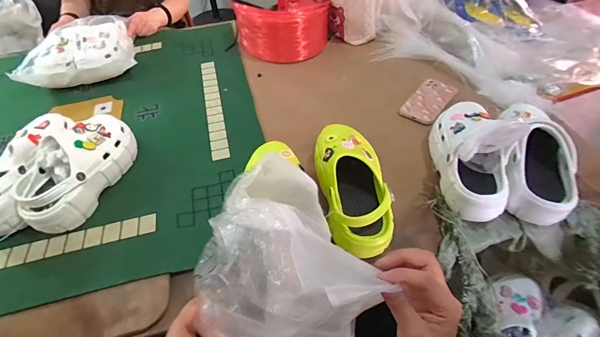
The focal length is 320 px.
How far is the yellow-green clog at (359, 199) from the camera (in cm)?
55.6
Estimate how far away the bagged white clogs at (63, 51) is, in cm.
89.7
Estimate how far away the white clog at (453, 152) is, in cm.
58.8
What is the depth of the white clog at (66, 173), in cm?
61.0
